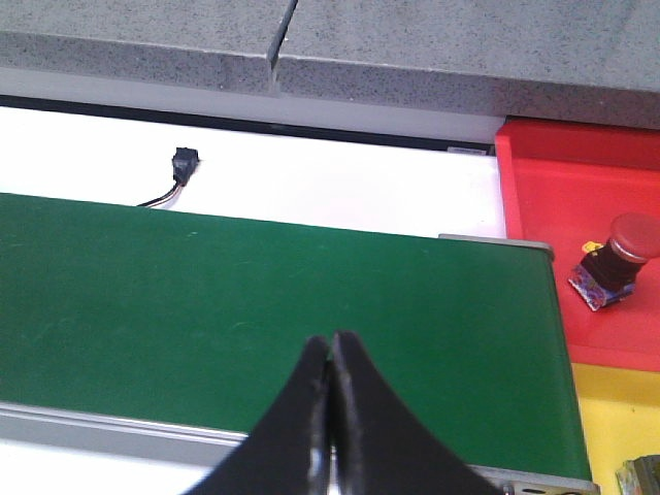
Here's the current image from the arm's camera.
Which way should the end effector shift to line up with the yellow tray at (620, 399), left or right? right
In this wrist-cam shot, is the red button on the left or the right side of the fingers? right
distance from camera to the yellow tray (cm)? 35.0
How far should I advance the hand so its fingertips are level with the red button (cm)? 23.4
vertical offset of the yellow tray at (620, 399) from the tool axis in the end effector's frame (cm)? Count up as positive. -15.7
